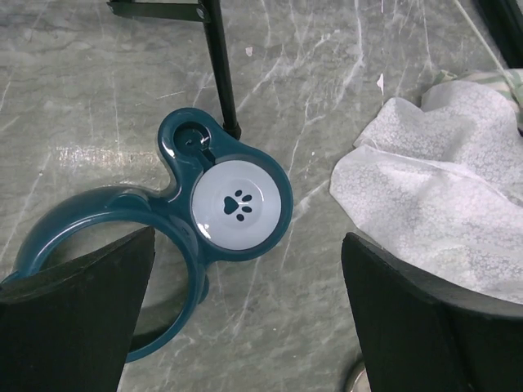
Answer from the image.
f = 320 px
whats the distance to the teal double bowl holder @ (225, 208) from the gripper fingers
The fingertips are 18.2 cm from the teal double bowl holder @ (225, 208).

